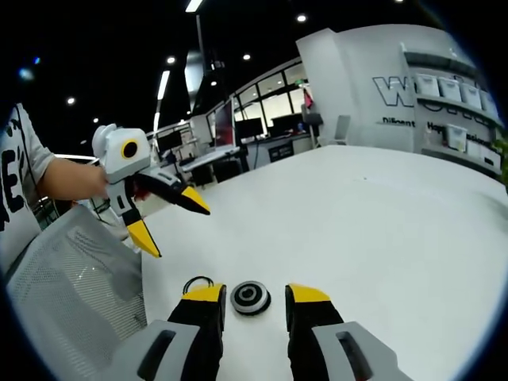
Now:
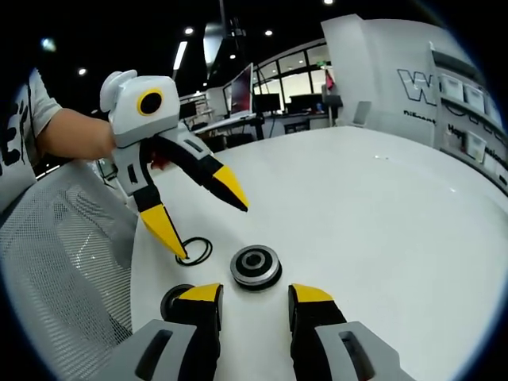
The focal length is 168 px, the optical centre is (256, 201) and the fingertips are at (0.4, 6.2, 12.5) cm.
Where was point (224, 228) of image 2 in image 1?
[220, 263]
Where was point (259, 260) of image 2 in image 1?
[252, 293]
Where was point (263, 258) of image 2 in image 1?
[255, 291]
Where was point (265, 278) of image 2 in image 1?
[258, 306]
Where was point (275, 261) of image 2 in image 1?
[265, 292]
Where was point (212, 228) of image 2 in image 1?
[210, 265]
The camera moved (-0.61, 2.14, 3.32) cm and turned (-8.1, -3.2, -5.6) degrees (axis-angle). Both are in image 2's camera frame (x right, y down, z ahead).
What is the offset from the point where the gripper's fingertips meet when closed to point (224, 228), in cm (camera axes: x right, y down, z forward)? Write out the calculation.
Match in image 1: (220, 263)
Lens distortion: small
Corrected for the turn = (220, 263) rotated by (8.1, 3.2, 5.6) degrees = (226, 234)
Parallax in y = 234 − 228 = 6 px, too small to triangulate
Estimated depth ≈ 20.7 cm
Right of the camera ≈ -4.0 cm
Down from the camera ≈ 3.5 cm
From the fingertips = (right, down, depth) − fingertips = (-4.0, 3.5, 20.7) − (0.4, 6.2, 12.5) = (-4.4, -2.7, 8.2) cm
Between the fingers? no
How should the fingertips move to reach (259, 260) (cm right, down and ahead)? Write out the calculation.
Match in image 1: (252, 293)
Lens distortion: too large to triangulate
Estimated depth ≈ 13.4 cm
Right of the camera ≈ 0.3 cm
Down from the camera ≈ 4.9 cm
From the fingertips = (right, down, depth) − fingertips = (0.3, 4.9, 13.4) − (0.4, 6.2, 12.5) = (-0.1, -1.3, 0.9) cm
Between the fingers? maybe
